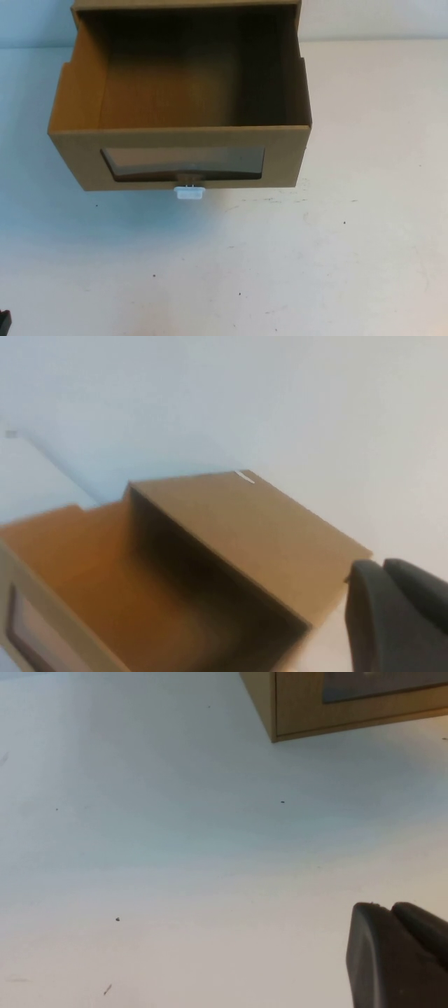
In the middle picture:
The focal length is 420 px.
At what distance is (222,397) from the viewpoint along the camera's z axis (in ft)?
2.485

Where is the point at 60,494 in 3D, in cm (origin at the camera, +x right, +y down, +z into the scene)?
(-34.3, -3.1, 92.5)

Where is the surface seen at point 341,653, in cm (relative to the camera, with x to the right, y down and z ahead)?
(22.5, 26.4, 77.7)

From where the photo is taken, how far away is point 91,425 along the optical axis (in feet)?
2.995

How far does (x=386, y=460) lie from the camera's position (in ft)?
2.205

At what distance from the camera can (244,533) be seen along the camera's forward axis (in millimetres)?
560

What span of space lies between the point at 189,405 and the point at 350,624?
717mm

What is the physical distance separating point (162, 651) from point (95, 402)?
1.931 feet

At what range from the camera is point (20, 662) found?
425mm

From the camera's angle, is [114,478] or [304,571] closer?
[304,571]

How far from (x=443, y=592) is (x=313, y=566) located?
0.482 meters

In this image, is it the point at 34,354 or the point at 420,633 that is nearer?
the point at 420,633

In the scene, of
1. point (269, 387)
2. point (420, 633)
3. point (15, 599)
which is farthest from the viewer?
point (269, 387)

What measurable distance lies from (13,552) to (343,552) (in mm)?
475

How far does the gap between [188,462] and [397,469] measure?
37.5 cm

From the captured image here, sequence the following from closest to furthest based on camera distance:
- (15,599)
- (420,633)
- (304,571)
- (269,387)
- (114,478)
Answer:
(420,633), (15,599), (304,571), (269,387), (114,478)

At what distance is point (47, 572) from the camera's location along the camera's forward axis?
466 mm

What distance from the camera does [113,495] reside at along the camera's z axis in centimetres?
94.1

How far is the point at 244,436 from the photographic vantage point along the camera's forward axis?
76.1 cm

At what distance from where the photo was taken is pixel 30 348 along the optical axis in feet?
3.060

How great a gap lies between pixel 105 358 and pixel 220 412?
27.3cm

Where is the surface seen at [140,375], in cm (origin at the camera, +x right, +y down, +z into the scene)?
(-14.9, -25.7, 81.9)

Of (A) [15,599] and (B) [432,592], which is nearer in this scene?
(B) [432,592]
